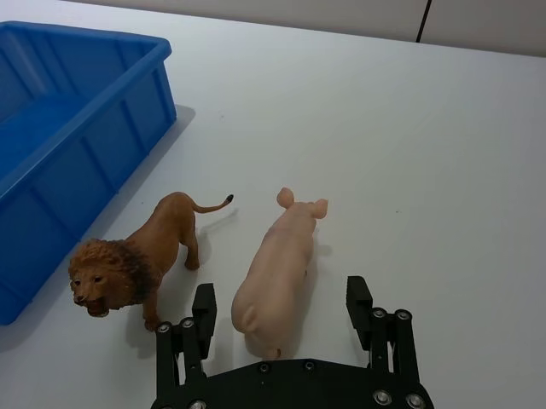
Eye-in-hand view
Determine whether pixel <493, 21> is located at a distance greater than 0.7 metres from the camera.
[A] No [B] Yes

[A]

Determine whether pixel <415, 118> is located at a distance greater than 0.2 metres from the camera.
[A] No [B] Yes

[B]

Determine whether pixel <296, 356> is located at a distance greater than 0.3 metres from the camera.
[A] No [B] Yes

[A]

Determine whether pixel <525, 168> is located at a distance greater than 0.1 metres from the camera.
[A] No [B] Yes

[B]

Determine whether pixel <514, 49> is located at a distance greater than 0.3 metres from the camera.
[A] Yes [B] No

[A]

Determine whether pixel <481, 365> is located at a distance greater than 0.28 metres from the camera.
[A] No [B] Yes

[A]

